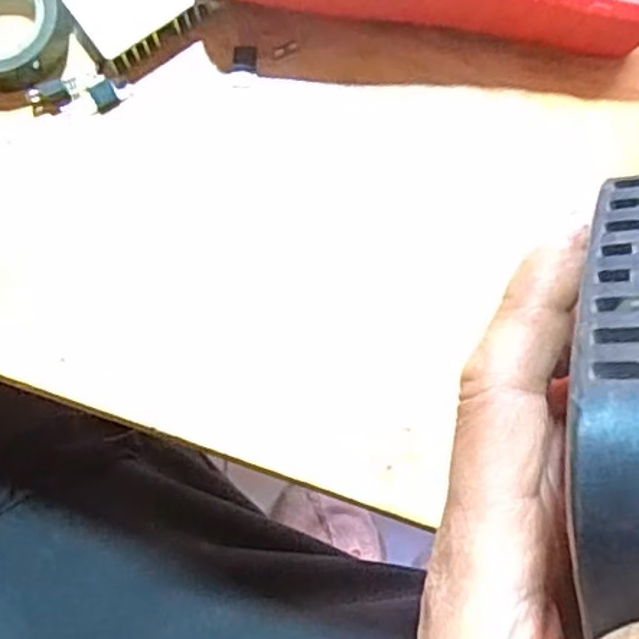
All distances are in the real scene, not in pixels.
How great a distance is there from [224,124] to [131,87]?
0.131ft

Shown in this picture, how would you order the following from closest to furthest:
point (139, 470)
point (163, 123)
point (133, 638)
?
point (163, 123) < point (133, 638) < point (139, 470)

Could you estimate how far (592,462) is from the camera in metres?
0.119

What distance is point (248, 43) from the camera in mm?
321

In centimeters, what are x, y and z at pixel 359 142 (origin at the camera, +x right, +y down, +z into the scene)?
(1.7, -7.3, 32.8)

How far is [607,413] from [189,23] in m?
0.260

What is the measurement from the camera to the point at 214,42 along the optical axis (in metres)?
0.321

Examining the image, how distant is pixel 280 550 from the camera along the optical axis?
431 millimetres

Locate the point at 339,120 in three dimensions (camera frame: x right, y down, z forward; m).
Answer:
(0.008, -0.082, 0.325)

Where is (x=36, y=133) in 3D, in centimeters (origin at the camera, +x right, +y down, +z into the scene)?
(-11.3, -7.4, 31.8)

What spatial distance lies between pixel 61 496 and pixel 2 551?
3.6cm

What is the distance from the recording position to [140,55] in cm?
31.6

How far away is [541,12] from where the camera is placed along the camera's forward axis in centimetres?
29.0

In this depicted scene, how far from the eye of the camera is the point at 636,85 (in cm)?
32.1

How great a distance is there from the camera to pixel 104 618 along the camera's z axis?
38.7cm

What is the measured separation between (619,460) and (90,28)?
26.9 cm

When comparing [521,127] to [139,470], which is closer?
[521,127]

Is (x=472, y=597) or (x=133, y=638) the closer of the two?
(x=472, y=597)

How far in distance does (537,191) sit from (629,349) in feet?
0.707

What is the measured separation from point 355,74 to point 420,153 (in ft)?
0.137

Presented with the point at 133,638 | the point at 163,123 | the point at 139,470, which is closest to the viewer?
the point at 163,123

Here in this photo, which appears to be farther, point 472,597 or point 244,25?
point 244,25

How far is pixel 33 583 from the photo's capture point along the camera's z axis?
395 millimetres
